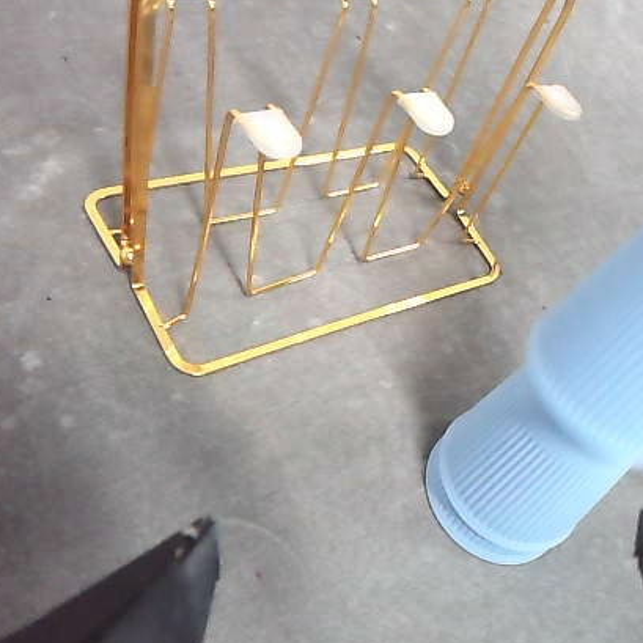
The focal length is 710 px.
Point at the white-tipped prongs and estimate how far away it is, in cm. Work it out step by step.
Position in the image: (429, 110)
Opposite edges: (411, 91), (447, 134)
Apparent size = sqrt((447 - 411)^2 + (134 - 91)^2) = 56 px
Real size ≈ 2.7 cm
Depth = focal length * real size / apparent size = 710 * 2.7 / 56 = 34.2 cm
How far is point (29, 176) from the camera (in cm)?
40.0
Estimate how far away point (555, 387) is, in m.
0.290
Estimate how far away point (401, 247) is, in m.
0.475
